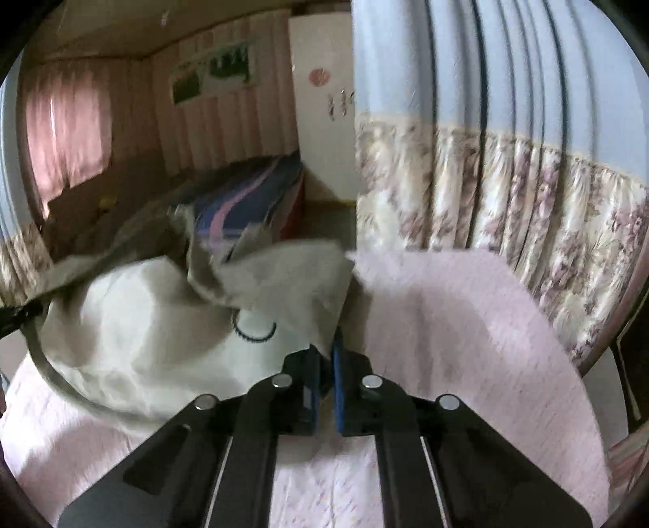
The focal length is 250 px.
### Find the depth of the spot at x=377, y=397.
Close to 0.07 m.

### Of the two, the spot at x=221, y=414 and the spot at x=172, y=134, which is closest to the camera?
The closer one is the spot at x=221, y=414.

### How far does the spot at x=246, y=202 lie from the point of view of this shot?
1.37 m or so.

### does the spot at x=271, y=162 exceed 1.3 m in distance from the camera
yes

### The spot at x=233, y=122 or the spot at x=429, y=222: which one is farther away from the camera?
The spot at x=233, y=122.

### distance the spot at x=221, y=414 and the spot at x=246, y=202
It's about 1.44 m.

